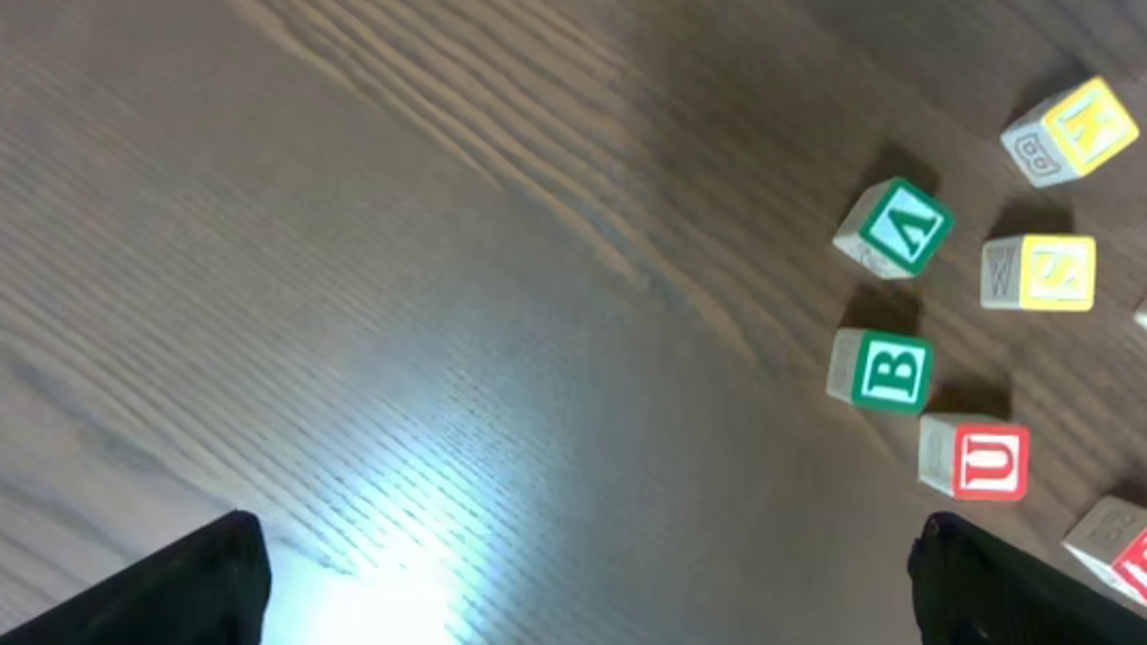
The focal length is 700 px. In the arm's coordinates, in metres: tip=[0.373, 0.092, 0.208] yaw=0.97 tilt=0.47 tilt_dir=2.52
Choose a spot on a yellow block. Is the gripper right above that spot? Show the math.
Yellow block: at (1088, 124)
Where the gripper would land: (575, 391)
Gap right in the picture ~ 0.206 m
Gap up in the picture ~ 0.113 m
Picture right, in the arm's axes = (cos(yaw), sin(yaw)) = (cos(0.97), sin(0.97)) = (0.565, 0.825)
Picture up, in the arm's axes = (-sin(yaw), cos(yaw)) = (-0.825, 0.565)
Move = gap right * picture right + gap up * picture up = 0.206 * (0.565, 0.825) + 0.113 * (-0.825, 0.565) = (0.023, 0.234) m
Target = tip + move = (0.373, 0.092) + (0.023, 0.234) = (0.396, 0.326) m
Length of the move = sqrt(0.023**2 + 0.234**2) = 0.235 m
Lined up (within 0.02 m)? 0.235 >= 0.02, so no
